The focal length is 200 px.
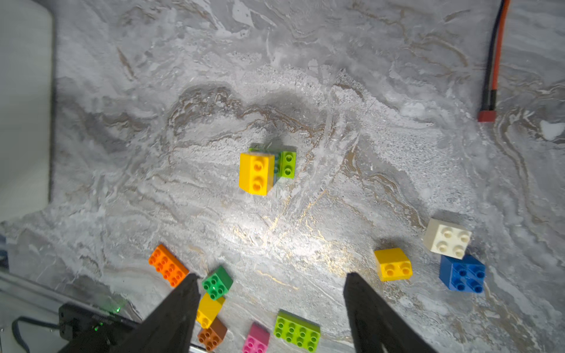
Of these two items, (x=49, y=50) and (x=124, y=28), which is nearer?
(x=124, y=28)

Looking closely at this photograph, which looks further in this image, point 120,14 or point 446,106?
point 120,14

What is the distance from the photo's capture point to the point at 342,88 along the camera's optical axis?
0.787 feet

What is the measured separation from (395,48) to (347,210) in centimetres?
18.5

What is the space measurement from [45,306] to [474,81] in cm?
79.4

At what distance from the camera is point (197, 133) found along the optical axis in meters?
0.287

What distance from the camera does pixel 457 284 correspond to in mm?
220

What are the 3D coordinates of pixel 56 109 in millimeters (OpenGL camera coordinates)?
(-370, 100, -335)

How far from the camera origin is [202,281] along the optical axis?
1.050 feet

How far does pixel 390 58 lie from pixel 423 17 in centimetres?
4.7

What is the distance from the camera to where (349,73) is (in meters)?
0.236

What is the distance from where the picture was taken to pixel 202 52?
26.9cm

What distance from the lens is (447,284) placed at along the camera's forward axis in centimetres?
23.1

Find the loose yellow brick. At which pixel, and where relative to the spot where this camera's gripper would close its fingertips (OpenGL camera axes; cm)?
(393,264), offset (13.7, -4.8, -13.3)

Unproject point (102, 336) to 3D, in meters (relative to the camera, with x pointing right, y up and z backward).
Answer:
(-0.313, -0.281, -0.361)

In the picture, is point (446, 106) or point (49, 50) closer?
point (446, 106)

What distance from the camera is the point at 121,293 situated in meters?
0.359

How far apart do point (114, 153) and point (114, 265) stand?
0.621ft
